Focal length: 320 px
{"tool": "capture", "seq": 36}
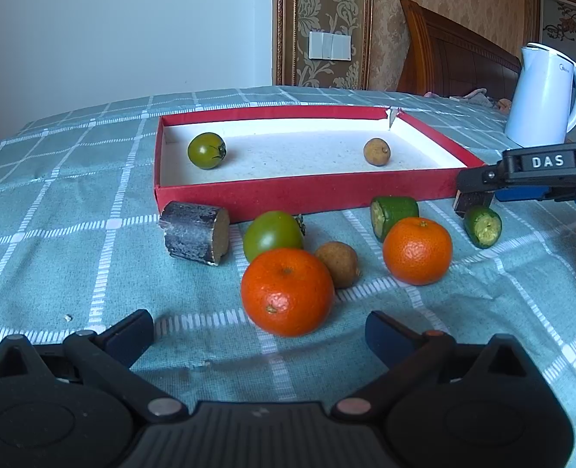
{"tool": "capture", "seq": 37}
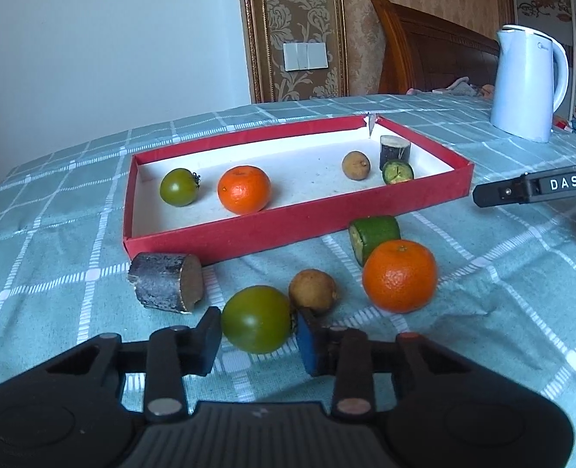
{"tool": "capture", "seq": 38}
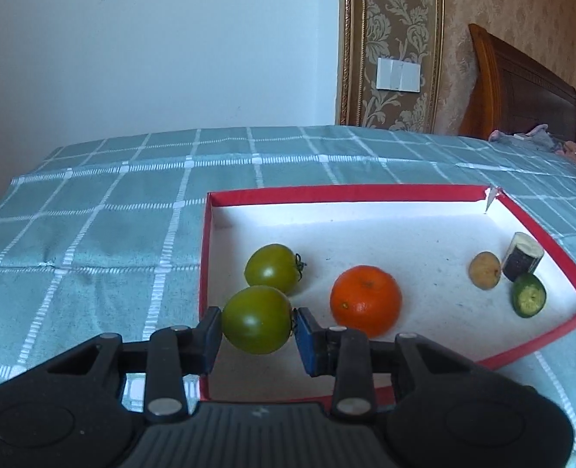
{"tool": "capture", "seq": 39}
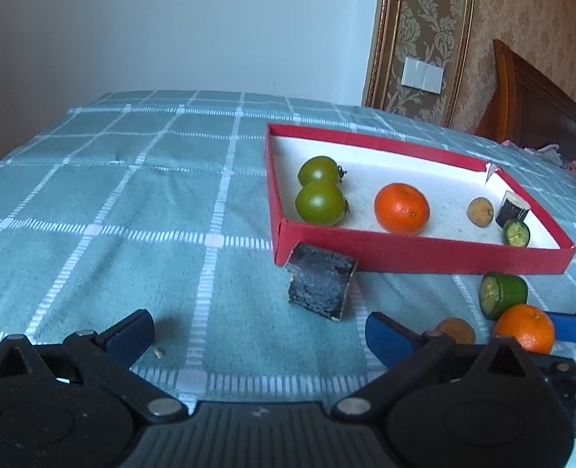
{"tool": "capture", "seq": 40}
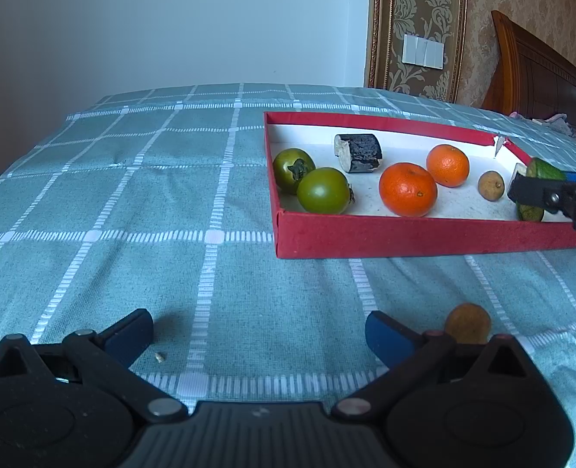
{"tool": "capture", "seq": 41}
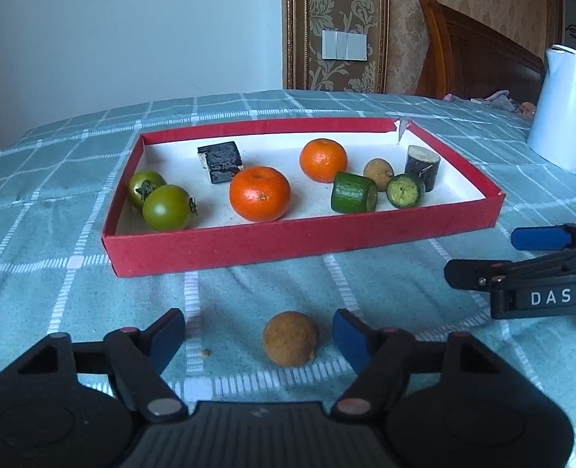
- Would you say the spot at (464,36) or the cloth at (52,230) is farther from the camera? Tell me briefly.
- the spot at (464,36)
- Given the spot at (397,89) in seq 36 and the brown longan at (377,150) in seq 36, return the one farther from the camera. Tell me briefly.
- The spot at (397,89) in seq 36 lies farther out.
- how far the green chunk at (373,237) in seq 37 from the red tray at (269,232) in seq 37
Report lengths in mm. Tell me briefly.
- Estimated: 70 millimeters.
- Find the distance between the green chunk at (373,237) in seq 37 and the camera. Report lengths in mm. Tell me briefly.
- Estimated at 197 millimeters.
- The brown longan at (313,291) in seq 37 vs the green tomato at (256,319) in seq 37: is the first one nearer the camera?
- no
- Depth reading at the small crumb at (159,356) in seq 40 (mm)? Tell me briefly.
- That's 134 millimeters.
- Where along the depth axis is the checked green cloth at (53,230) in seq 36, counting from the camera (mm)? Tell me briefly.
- About 206 millimeters.
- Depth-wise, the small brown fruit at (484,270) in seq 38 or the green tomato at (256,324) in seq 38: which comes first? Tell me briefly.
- The green tomato is closest.
